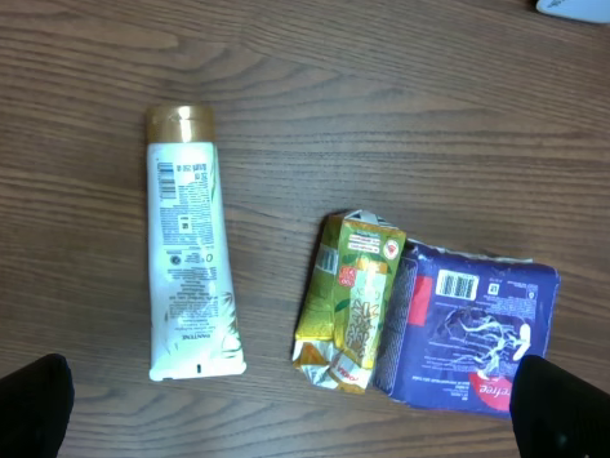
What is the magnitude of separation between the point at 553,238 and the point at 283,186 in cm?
25.8

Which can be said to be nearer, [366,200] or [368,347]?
[368,347]

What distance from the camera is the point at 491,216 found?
384 mm

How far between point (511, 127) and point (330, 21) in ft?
0.60

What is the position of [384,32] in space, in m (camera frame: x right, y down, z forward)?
(0.066, -0.163, 0.351)

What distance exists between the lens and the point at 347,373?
32.3 centimetres

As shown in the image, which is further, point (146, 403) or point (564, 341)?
point (564, 341)

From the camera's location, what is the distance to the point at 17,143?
0.992 ft

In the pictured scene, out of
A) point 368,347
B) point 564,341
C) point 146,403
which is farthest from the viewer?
point 564,341

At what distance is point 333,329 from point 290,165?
136 mm

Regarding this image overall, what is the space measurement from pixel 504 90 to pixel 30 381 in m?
0.41

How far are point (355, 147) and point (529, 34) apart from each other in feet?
0.61

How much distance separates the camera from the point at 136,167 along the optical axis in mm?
321

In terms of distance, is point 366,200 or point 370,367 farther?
point 366,200

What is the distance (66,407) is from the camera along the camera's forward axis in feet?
0.30

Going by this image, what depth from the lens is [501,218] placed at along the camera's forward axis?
15.18 inches

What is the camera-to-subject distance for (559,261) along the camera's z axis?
1.316 ft

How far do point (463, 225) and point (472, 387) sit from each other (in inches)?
5.36

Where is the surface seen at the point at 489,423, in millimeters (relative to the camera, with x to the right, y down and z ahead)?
(174, 184, 402)

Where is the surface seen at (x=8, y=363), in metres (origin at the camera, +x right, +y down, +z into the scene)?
(-0.233, 0.105, 0.313)

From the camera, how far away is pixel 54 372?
0.09 m

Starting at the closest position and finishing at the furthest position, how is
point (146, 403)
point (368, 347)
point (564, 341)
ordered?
point (368, 347)
point (146, 403)
point (564, 341)

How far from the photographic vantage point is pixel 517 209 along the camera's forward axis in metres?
0.39
